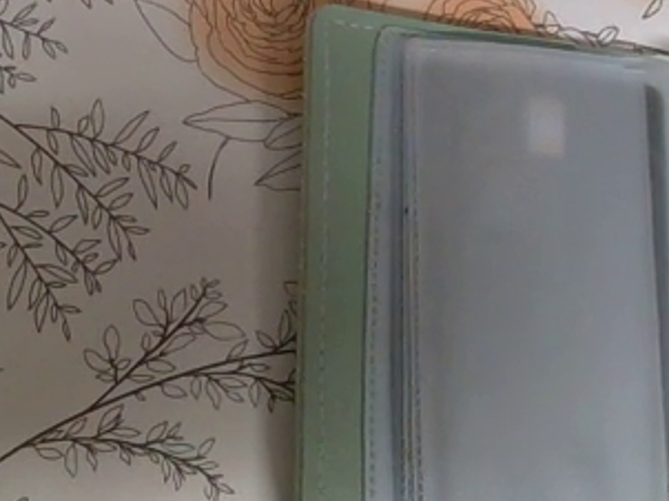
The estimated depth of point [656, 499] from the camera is 169 mm.
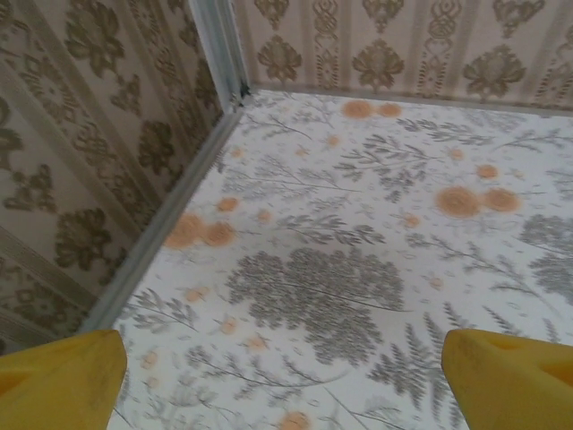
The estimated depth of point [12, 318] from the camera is 299 mm.
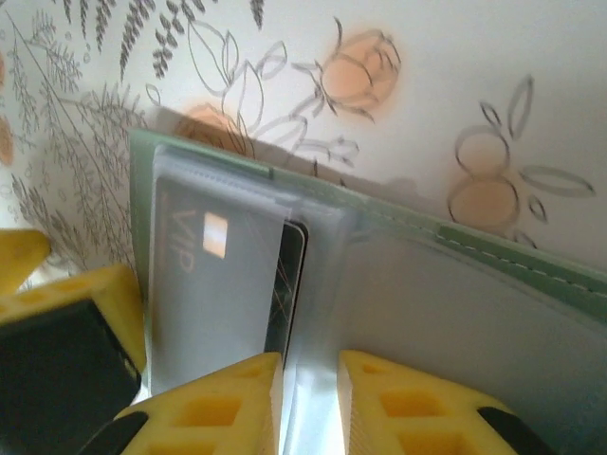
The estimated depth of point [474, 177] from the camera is 72 mm.
